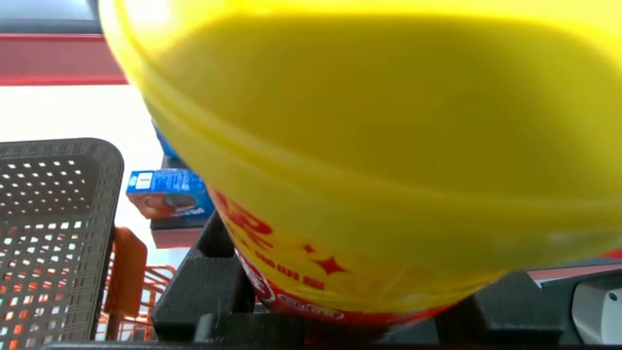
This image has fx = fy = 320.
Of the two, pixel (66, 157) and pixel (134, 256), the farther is pixel (134, 256).
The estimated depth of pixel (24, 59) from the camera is two hundred forty-three millimetres.
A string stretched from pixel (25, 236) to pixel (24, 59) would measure one hundred forty-four millimetres.
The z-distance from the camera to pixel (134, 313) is two hundred seventy-two millimetres.
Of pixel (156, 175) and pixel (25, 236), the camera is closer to pixel (25, 236).
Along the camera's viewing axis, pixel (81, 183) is two hundred fifty-three millimetres out.
